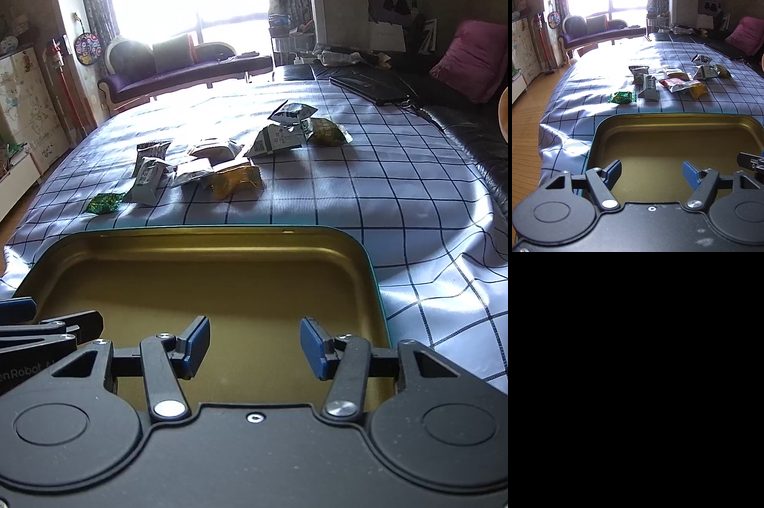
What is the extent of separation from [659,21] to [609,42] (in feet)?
3.939

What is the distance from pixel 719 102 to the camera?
0.881ft

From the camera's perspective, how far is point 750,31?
109.4cm

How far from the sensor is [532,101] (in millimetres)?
1575

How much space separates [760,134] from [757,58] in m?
1.709

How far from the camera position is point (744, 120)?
23.3 cm

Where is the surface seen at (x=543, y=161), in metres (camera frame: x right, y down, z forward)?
(-0.137, 0.049, 0.172)

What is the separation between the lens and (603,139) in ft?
0.758

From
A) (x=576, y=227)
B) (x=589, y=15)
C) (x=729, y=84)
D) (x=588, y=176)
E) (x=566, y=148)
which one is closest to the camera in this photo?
(x=576, y=227)

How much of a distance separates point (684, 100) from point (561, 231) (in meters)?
0.282

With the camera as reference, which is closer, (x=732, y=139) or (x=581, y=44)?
(x=732, y=139)

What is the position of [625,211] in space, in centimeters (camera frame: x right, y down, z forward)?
(-0.6, 3.7, 5.5)

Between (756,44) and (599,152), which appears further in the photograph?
(756,44)

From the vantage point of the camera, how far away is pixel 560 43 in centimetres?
218.4

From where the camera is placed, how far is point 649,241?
3.9 centimetres

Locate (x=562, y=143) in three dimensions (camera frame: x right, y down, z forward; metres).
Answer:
(-0.117, 0.026, 0.200)

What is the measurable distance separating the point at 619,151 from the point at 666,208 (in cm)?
16.9

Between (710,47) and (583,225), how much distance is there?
66.8 cm

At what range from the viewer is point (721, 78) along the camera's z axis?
334 millimetres

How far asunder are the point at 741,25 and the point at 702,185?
7.386 feet

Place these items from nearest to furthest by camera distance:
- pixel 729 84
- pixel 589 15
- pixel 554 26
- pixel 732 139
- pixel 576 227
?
1. pixel 576 227
2. pixel 732 139
3. pixel 729 84
4. pixel 554 26
5. pixel 589 15

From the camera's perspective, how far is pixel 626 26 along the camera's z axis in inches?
94.99

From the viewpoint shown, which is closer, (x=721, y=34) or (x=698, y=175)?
(x=698, y=175)
